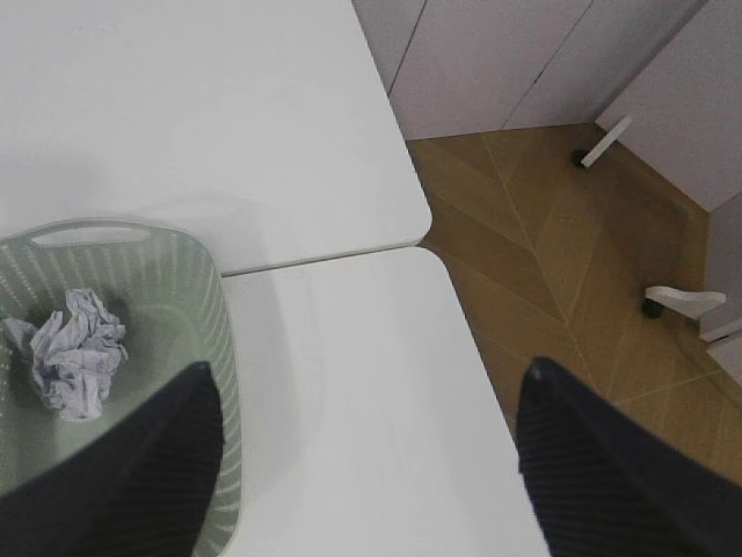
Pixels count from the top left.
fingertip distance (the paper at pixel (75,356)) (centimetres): 31
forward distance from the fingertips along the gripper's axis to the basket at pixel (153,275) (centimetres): 27
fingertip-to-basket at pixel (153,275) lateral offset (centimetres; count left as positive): +15
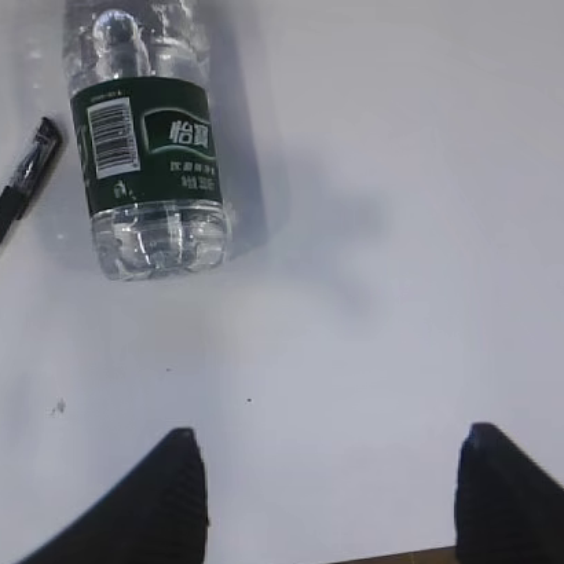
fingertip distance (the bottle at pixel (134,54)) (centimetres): 23
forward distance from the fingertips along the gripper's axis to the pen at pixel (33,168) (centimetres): 24
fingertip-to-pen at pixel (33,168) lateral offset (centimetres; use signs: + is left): +14
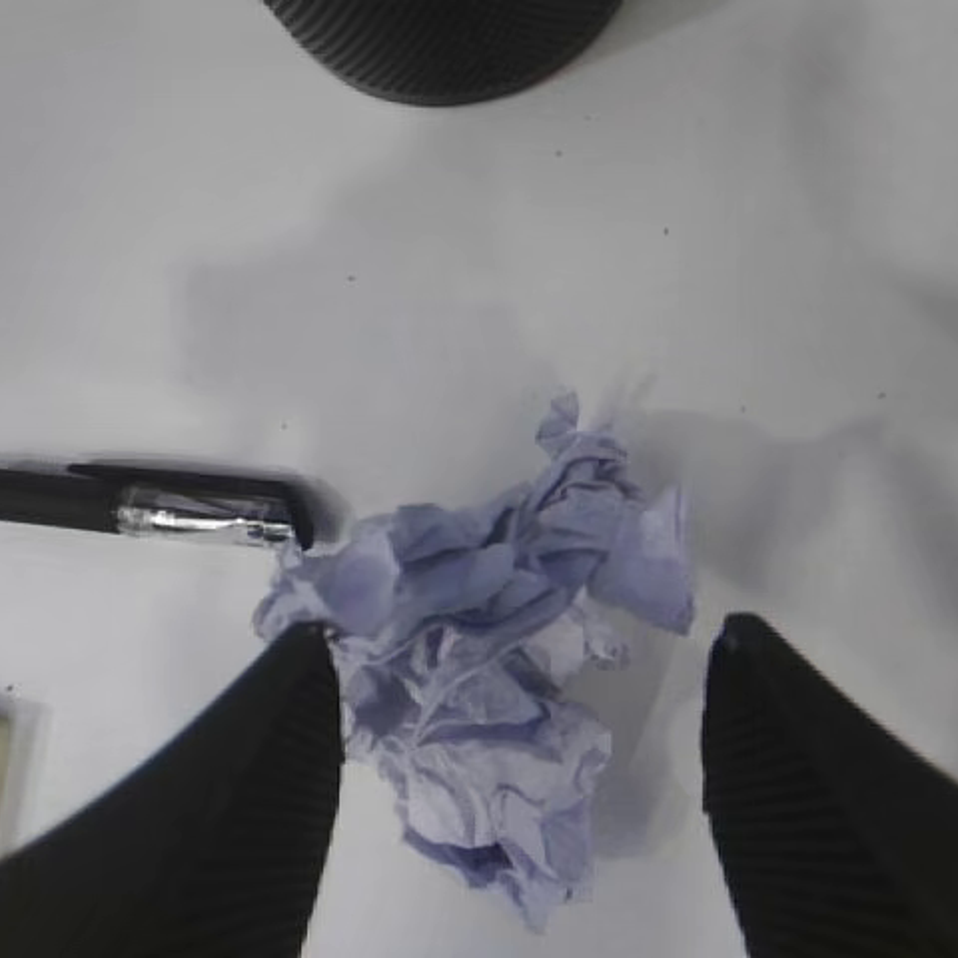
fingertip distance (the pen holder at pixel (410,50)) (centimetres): 10
